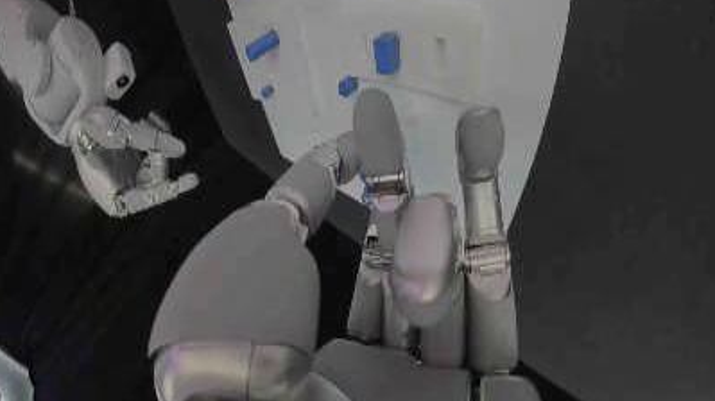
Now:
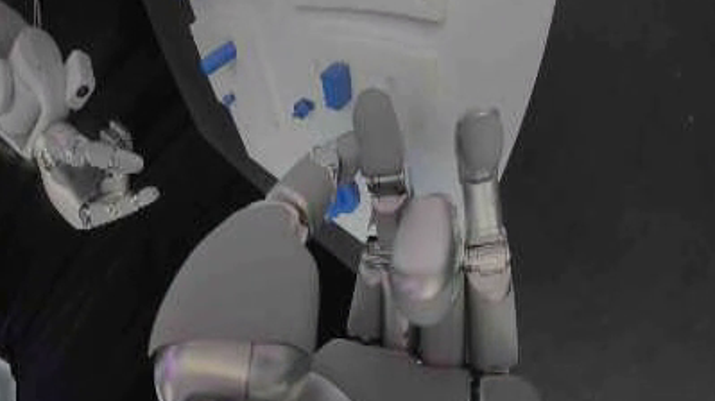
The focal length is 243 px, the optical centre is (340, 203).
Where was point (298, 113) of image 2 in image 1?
[343, 91]
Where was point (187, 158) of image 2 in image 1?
[214, 171]
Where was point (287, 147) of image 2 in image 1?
[328, 134]
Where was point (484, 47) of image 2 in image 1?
[522, 4]
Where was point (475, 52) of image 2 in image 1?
[514, 9]
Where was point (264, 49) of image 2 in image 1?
[308, 33]
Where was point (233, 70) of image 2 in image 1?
[275, 58]
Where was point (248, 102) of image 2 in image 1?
[287, 93]
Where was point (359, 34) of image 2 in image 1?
[407, 5]
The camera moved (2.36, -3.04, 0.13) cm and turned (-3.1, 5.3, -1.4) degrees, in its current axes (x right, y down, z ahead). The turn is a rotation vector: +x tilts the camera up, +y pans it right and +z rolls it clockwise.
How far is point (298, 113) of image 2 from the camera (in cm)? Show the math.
Match in image 1: (343, 91)
Lens distortion: too large to triangulate
Estimated depth ≈ 20.8 cm
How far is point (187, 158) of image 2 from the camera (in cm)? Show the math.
Match in image 1: (214, 171)
Lens distortion: too large to triangulate
Estimated depth ≈ 120.9 cm
